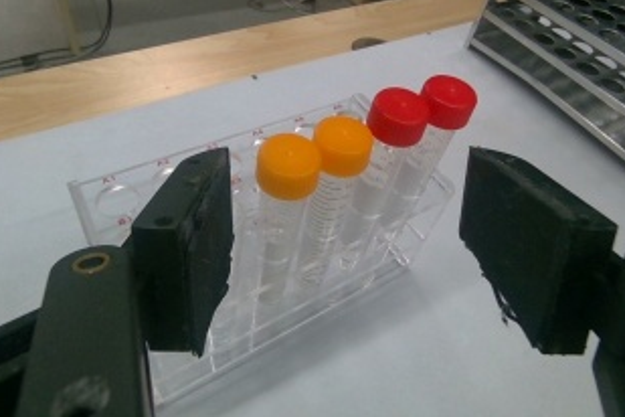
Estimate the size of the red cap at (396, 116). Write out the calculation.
True span ≈ 2.0 cm
Endpoints: (370, 108), (426, 126)
Span in pixels = sqrt((426 - 370)^2 + (126 - 108)^2) = 59 px
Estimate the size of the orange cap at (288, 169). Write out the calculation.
True span ≈ 2.1 cm
Endpoints: (288, 134), (288, 199)
Span in pixels = 199 - 134 = 65 px
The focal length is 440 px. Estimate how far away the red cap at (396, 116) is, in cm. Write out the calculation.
Distance from the camera = focal length * true span / span in pixels = 440 * 2.0 / 59 = 14.9 cm
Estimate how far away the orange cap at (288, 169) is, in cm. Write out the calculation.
Distance from the camera = focal length * true span / span in pixels = 440 * 2.1 / 65 = 14.2 cm
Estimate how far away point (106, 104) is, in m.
0.354
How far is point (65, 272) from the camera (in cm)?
6.8
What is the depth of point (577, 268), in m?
0.068
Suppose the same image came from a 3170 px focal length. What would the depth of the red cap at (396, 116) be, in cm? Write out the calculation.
Distance from the camera = focal length * true span / span in pixels = 3170 * 2.0 / 59 = 107.5 cm
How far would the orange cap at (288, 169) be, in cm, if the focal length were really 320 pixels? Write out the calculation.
Distance from the camera = focal length * true span / span in pixels = 320 * 2.1 / 65 = 10.3 cm
